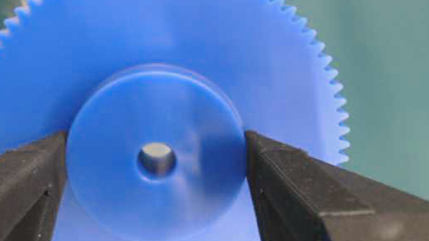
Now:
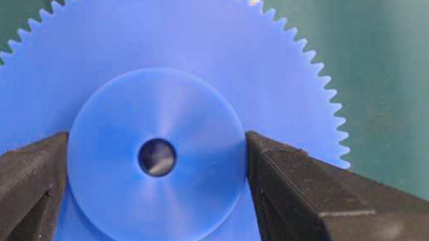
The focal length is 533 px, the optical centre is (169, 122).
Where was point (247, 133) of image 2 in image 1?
moved
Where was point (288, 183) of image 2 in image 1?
on the gripper
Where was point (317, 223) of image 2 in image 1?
on the gripper
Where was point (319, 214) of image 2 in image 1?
on the gripper
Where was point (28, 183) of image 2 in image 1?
on the gripper
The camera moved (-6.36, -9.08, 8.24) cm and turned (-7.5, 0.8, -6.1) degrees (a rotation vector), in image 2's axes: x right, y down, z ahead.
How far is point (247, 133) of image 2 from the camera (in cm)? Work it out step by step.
Match in image 1: it moved, so can't triangulate
Depth by eye ≈ 16.3 cm
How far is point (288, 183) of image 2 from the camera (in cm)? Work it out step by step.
Match in image 1: it moves with the camera, so can't triangulate
Depth by eye ≈ 11.9 cm
